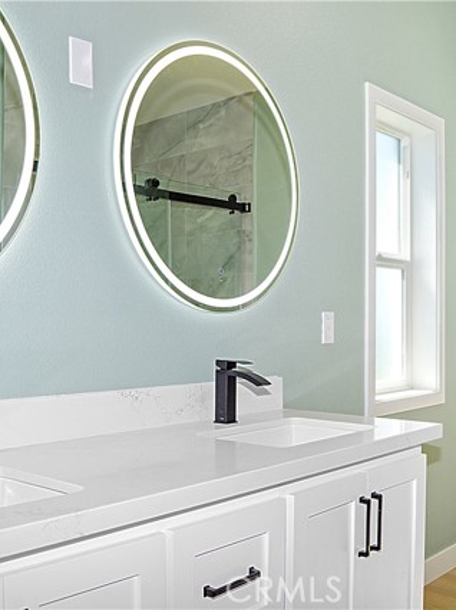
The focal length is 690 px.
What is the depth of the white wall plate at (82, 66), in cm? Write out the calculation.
Edges: (80, 38), (81, 87)
Real span ≈ 12.1 cm
Span in pixels = √((81 − 80)² + (87 − 38)²) = 49 px
Depth = focal length × real span ÷ span in pixels = 690 × 12.1 ÷ 49 = 170.4 cm
